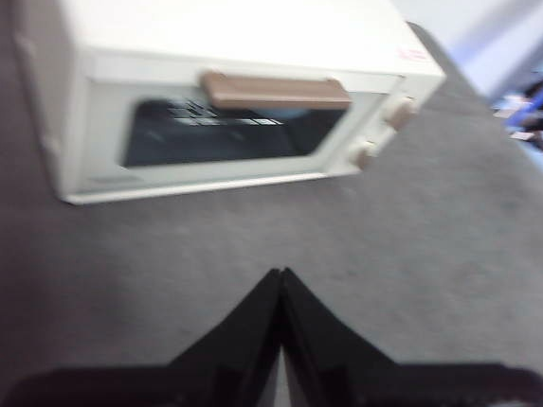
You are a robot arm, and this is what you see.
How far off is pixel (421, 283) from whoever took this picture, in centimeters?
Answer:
~55.6 cm
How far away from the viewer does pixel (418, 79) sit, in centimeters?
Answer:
~42.6 cm
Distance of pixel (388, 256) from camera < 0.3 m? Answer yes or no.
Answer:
no
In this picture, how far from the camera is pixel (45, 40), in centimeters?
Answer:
~35.1 cm
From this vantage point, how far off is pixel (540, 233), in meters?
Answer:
~0.736 m
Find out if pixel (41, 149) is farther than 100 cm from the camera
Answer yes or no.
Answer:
no
